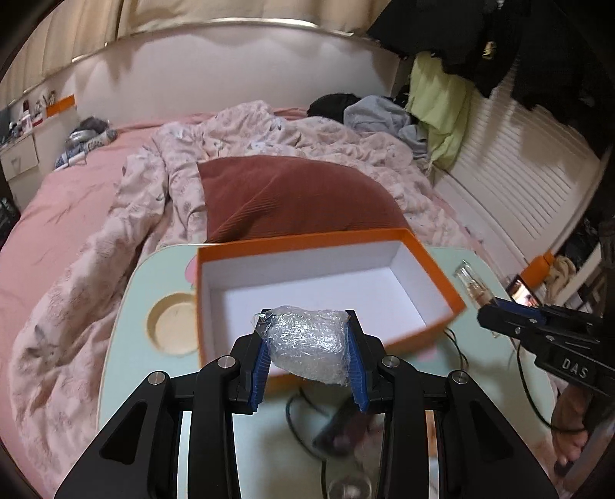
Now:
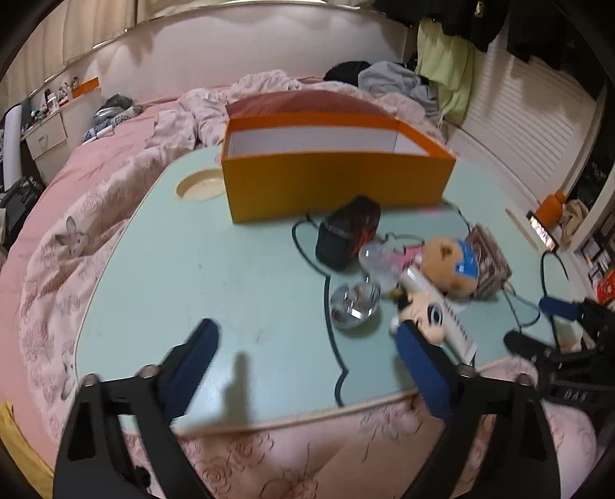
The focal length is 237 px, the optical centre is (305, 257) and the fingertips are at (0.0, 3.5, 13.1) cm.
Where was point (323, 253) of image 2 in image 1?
[321, 446]
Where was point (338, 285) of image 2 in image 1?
[335, 481]
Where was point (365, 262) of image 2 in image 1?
[359, 456]
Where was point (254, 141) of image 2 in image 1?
[233, 271]
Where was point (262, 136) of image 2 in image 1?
[243, 265]
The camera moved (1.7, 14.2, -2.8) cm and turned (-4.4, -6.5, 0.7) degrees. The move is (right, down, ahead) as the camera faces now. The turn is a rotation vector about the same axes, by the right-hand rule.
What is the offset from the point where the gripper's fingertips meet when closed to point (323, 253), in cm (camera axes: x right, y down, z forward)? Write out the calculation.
In image 1: (321, 446)
Lens distortion: too large to triangulate
Estimated depth ≈ 17.6 cm
Right of the camera = (x - centre x) × depth / focal length = (323 - 305) × 17.6 / 237 = 1.3 cm
Down from the camera = (y - centre y) × depth / focal length = (253 - 257) × 17.6 / 237 = -0.3 cm
From the fingertips = (right, down, depth) - fingertips = (1.3, -0.3, 17.6) - (0.0, 3.5, 13.1) = (1.3, -3.8, 4.5) cm
Would closing now pinch that exact spot? no
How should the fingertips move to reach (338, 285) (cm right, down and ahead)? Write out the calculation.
In image 1: (335, 481)
Lens distortion: too large to triangulate
Estimated depth ≈ 17.4 cm
Right of the camera = (x - centre x) × depth / focal length = (338 - 305) × 17.4 / 237 = 2.4 cm
Down from the camera = (y - centre y) × depth / focal length = (285 - 257) × 17.4 / 237 = 2.1 cm
From the fingertips = (right, down, depth) - fingertips = (2.4, 2.1, 17.4) - (0.0, 3.5, 13.1) = (2.4, -1.4, 4.3) cm
Would closing now pinch that exact spot? no
